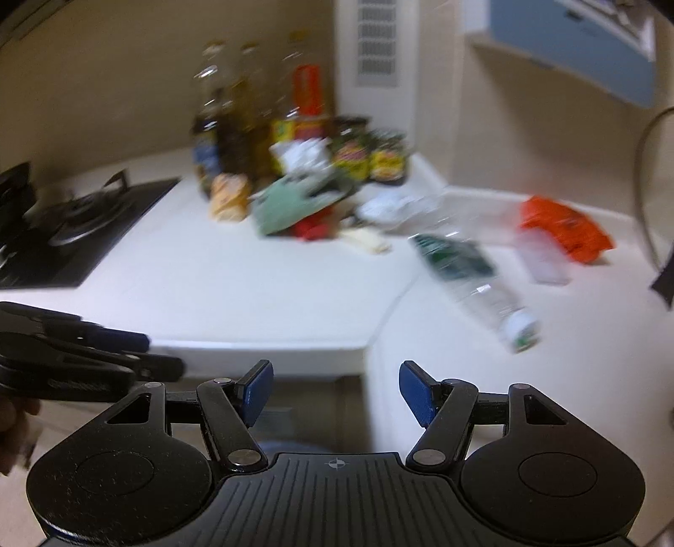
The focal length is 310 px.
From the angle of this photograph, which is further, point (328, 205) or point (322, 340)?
point (328, 205)

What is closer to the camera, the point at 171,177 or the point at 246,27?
the point at 246,27

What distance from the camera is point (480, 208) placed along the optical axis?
38.4 cm

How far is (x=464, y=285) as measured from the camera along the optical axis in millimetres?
308

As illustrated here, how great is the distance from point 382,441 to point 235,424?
0.145 m

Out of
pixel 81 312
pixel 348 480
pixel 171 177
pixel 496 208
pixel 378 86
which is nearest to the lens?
pixel 348 480

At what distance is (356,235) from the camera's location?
0.369 meters

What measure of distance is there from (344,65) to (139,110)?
0.522 meters

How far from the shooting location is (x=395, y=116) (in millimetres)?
519

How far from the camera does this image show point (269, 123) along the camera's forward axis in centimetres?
50.1

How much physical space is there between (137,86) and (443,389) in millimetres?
866

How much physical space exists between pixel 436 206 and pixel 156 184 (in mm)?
587

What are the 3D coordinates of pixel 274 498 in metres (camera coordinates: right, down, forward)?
(-0.010, 0.036, 0.044)

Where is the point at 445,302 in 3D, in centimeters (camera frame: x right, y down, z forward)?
(10.8, 1.4, 28.9)

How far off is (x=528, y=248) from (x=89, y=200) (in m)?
0.750

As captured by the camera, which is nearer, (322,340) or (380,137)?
(322,340)

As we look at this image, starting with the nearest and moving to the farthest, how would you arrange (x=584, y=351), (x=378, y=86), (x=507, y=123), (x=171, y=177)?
(x=584, y=351) < (x=507, y=123) < (x=378, y=86) < (x=171, y=177)

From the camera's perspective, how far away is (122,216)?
47.7cm

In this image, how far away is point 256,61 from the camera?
0.470 m

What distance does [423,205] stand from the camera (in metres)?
0.390

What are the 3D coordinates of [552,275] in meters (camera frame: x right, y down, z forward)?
(0.272, -0.015, 0.324)

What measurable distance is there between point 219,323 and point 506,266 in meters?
0.324

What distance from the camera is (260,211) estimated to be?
1.219 ft
